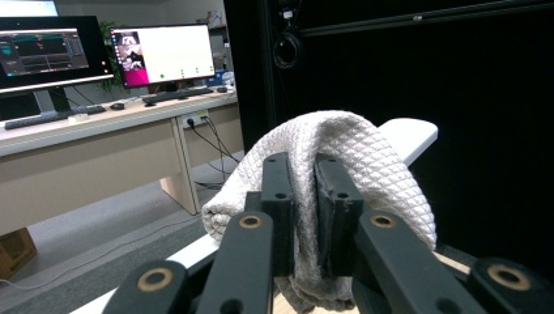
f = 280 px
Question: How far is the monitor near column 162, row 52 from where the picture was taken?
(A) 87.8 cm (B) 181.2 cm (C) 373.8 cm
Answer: B

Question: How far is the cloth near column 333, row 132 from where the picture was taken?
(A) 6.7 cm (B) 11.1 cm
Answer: B

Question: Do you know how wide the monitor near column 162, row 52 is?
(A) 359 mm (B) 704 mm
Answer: A

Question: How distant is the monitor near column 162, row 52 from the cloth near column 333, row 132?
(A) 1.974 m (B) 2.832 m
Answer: A

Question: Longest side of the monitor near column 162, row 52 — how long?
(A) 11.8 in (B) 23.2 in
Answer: B

